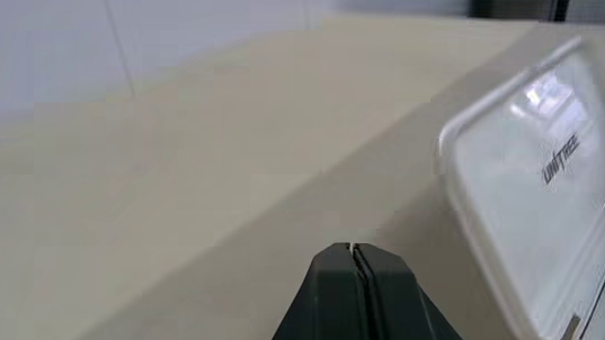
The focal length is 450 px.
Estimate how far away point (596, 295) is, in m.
0.193
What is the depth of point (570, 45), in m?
0.238
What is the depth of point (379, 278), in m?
0.074
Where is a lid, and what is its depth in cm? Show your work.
Pixel: (541, 169)
Opposite edges: (501, 86), (597, 293)
Apparent size = √((597 - 501)² + (293 - 86)²) = 228 px
Physical size ≈ 10.1 cm
Distance from the camera = focal length · physical size / apparent size = 450 · 10.1 / 228 = 19.9 cm
